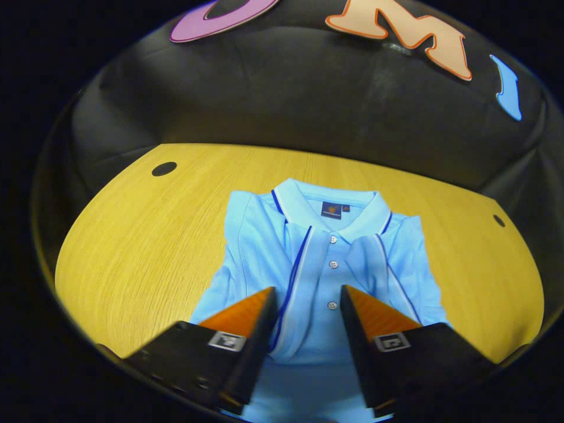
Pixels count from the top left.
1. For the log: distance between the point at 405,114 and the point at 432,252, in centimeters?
about 28 cm
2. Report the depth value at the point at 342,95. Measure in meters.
about 0.25 m
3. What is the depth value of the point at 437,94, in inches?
about 7 in
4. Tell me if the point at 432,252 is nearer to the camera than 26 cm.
yep
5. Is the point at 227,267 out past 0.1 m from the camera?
yep
